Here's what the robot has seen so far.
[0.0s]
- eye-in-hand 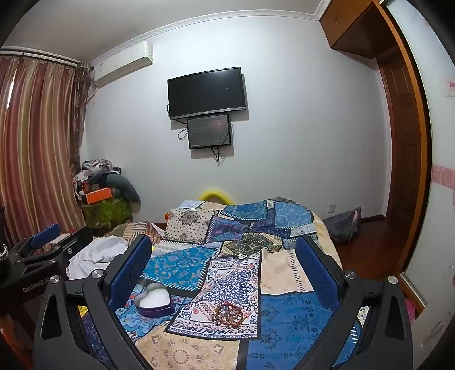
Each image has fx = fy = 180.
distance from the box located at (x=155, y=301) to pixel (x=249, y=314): 22.9 cm.
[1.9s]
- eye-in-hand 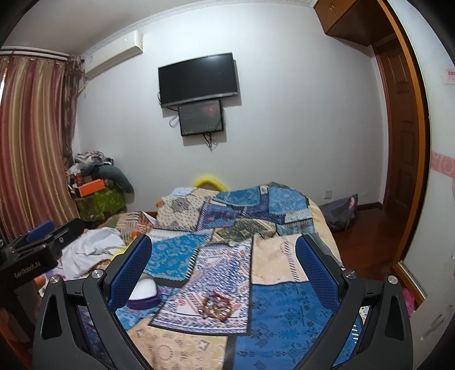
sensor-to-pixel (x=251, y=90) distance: 140.8 cm.
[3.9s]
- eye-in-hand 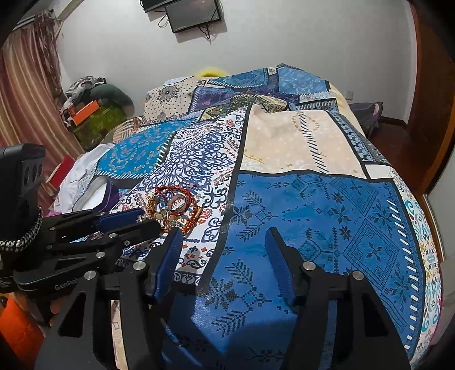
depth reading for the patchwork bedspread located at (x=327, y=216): 13.0 cm.
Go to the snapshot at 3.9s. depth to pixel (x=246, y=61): 113.3 cm.
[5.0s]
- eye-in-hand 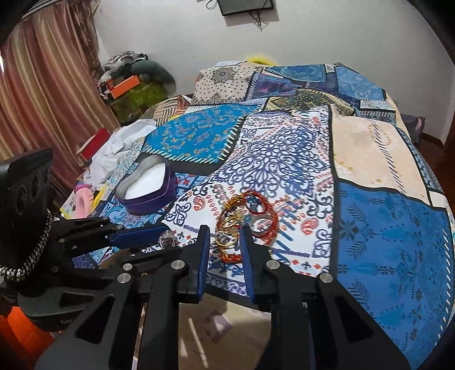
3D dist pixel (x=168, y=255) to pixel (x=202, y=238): 4.4 cm.
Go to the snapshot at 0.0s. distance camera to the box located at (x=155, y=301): 34.5 cm.
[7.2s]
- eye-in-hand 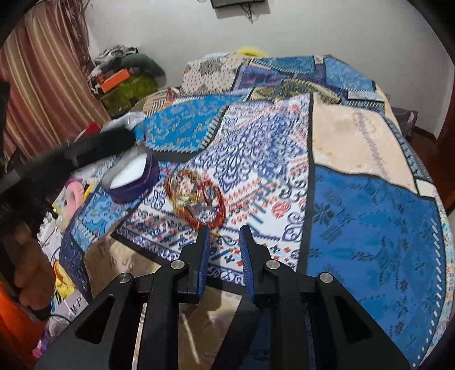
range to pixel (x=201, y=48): 115.8 cm.
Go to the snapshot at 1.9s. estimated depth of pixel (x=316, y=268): 8.1 cm.
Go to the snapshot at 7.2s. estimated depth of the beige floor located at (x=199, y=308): 8.8 cm.
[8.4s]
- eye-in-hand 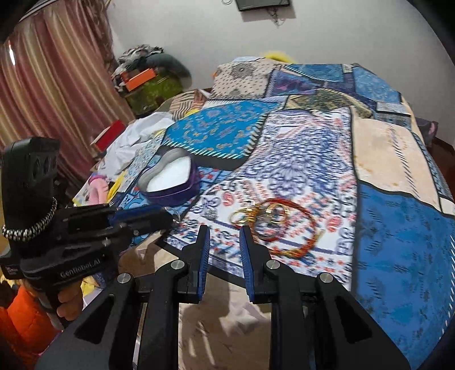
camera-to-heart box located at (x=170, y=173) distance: 27.0 cm.
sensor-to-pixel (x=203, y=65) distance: 138.6 cm.
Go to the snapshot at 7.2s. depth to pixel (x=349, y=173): 14.9 cm.
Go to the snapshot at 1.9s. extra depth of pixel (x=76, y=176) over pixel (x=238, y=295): 108.7 cm.
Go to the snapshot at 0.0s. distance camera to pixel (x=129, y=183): 169.7 cm.
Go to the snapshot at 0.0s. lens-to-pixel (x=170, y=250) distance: 74.8 cm.
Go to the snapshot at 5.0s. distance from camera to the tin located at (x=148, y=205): 22.8 cm.
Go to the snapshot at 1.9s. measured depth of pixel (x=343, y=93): 127.4 cm.
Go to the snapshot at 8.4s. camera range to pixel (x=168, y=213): 15.7 cm.
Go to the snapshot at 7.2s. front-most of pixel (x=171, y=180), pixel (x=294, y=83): Pixel (x=171, y=180).
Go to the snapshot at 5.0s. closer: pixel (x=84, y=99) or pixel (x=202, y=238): Pixel (x=202, y=238).
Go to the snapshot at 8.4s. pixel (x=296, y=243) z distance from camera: 13.2 cm.
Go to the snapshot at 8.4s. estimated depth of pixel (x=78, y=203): 74.1 cm.
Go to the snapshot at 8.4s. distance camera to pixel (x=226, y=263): 13.1 cm.
